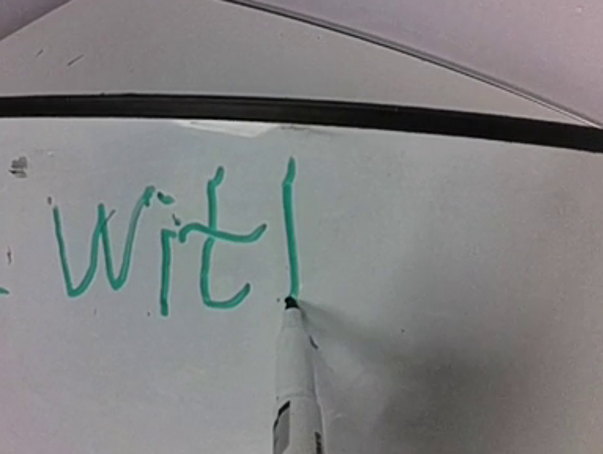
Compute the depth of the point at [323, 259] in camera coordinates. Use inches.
5.1 inches.
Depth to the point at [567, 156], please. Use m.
0.114 metres.
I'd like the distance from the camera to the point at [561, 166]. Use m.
0.115 metres.
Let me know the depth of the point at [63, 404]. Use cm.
15.4 centimetres.
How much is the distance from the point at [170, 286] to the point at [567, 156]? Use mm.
102 millimetres.
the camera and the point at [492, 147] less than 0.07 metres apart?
No.
